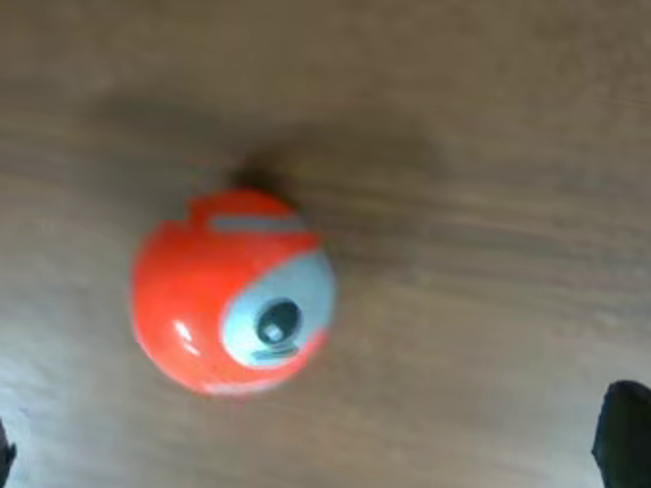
The red ball at [236, 282] measures 5 cm across.
The red ball at [236, 282] is at a depth of 16 cm.
